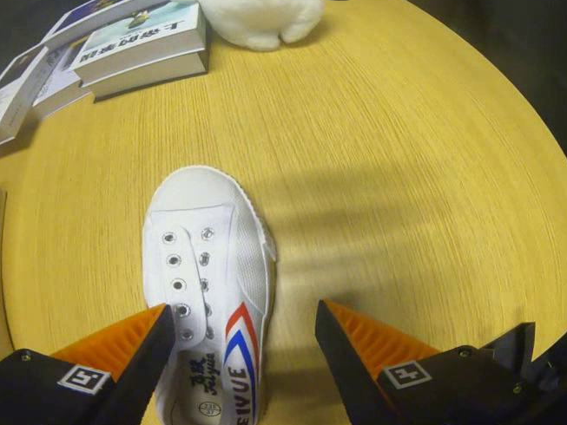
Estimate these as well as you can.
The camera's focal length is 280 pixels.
The distance from the camera to the surface at (75, 243) is 23cm.
The camera sees the surface at (458, 104) at a depth of 25cm.
The 3D distance between the wooden table at (418, 136) and the white shoe at (207, 292) comes to 23cm.
